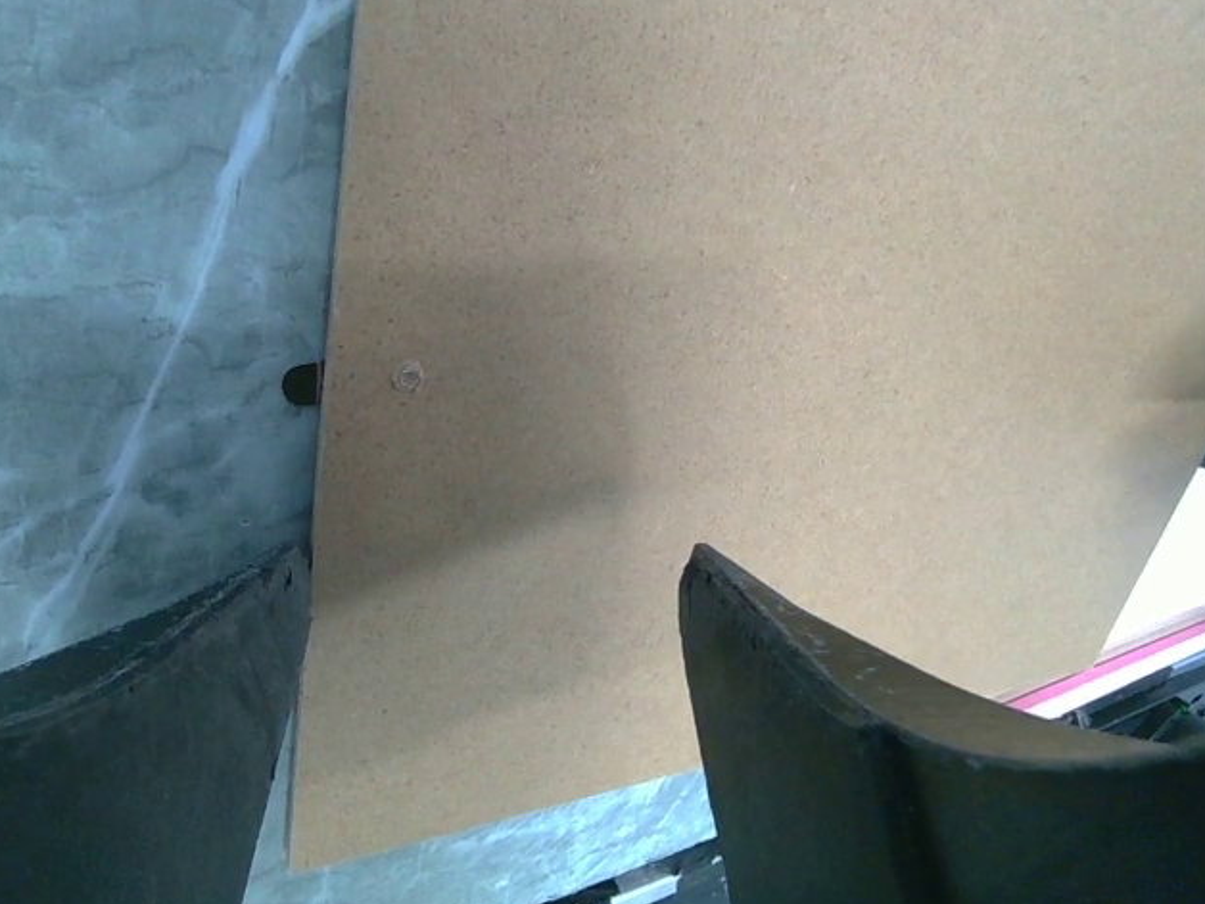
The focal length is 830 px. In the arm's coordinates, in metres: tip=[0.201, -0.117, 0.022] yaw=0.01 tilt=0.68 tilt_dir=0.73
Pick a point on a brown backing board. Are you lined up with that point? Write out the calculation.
Brown backing board: at (822, 265)
Where the gripper would land if it went straight down: (452, 519)
Error right in the image ≈ 0.082 m
Error up in the image ≈ 0.041 m
Image right, in the arm's axes = (cos(yaw), sin(yaw)) = (cos(0.01), sin(0.01)) = (1.000, 0.010)
Image up, in the arm's axes = (-sin(yaw), cos(yaw)) = (-0.010, 1.000)
Move = error right * image right + error up * image up = 0.082 * (1.000, 0.010) + 0.041 * (-0.010, 1.000) = (0.082, 0.042) m
Target = tip + move = (0.201, -0.117) + (0.082, 0.042) = (0.283, -0.075) m
Length of the move = sqrt(0.082^2 + 0.042^2) = 0.092 m
Lined up (within 0.02 m)? 0.092 >= 0.02, so no
